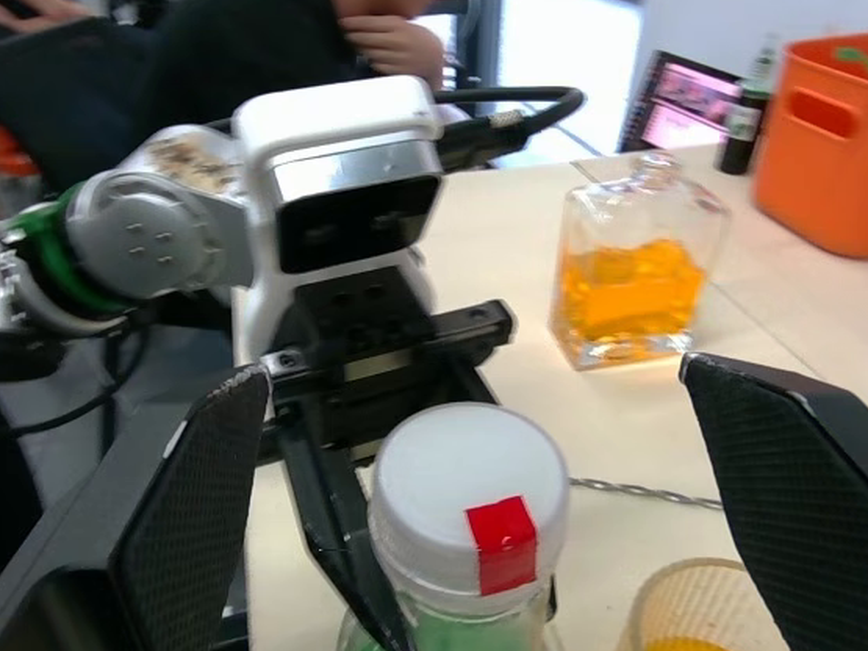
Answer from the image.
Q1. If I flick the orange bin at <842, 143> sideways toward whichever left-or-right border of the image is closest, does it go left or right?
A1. Right.

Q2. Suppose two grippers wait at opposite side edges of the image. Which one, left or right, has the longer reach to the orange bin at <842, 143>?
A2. Left.

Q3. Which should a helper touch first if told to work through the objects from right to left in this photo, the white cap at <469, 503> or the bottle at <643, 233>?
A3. The bottle.

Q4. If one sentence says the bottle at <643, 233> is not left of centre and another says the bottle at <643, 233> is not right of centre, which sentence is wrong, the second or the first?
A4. The second.

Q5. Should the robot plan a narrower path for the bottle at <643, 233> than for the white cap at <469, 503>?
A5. No.

